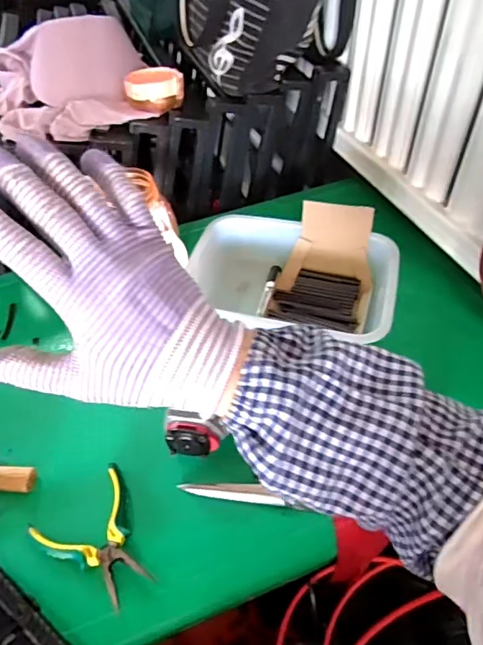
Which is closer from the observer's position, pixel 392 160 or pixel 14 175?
pixel 14 175

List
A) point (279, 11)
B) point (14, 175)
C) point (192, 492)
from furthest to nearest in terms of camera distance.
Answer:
point (279, 11)
point (192, 492)
point (14, 175)

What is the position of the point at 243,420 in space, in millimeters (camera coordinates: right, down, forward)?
(1, 57, 286)

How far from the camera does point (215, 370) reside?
285 millimetres

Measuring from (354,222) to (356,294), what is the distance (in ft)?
0.339

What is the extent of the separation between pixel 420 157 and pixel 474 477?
1.831 ft

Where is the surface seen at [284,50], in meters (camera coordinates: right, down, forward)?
(0.066, -0.412, 0.752)

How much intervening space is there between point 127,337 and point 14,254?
7.2 cm

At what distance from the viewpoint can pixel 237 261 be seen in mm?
773

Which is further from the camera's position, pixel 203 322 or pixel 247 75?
pixel 247 75

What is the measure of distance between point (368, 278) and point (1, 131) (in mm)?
581

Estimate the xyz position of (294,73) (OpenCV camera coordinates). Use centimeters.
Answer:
(8.7, -40.9, 81.4)

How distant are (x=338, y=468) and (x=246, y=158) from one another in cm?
66.1

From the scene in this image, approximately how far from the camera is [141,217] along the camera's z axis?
29.7 cm

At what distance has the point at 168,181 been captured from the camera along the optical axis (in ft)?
2.668

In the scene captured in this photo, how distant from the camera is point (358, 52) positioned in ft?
2.544

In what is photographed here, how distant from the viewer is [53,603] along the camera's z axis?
48.4 centimetres

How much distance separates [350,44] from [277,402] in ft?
2.400

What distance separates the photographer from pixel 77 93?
2.506ft

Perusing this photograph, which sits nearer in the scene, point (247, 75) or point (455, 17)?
point (455, 17)

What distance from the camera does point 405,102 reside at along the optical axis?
718mm

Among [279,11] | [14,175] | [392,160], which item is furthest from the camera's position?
[392,160]

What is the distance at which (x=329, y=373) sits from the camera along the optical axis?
29.3 cm
